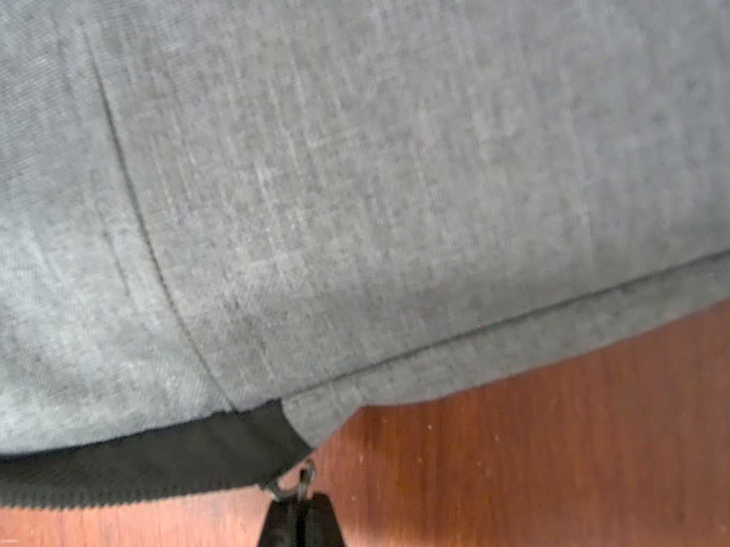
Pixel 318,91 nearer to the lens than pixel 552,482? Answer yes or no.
yes
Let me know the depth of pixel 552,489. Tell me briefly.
11.5 cm or so.
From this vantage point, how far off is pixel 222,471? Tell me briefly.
About 9.6 cm.
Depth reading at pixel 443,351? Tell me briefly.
Maybe 9.5 cm.
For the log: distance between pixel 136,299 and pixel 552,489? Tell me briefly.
10.0 cm or so.
